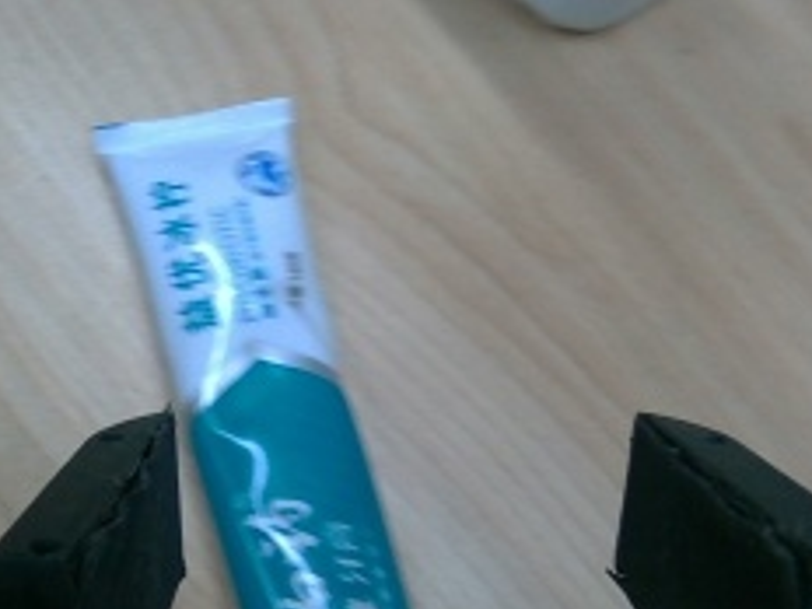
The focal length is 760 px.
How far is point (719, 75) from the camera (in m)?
0.218
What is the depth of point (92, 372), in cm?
16.7
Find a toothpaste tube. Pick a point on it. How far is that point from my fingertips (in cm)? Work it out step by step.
Where the fingertips would meet: pixel (398, 460), depth ~ 11.2 cm
Toothpaste tube: pixel (201, 166), depth ~ 17.1 cm
Ahead = object depth - fingertip depth = 17.1 - 11.2 = 5.9 cm
Right of the fingertips ~ -4.0 cm
Down from the fingertips ~ -6.3 cm
Straight-line distance = sqrt(ahead**2 + right**2 + down**2) = sqrt(5.9**2 + (-4.0)**2 + (-6.3)**2) = 9.5 cm
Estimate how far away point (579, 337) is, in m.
0.190
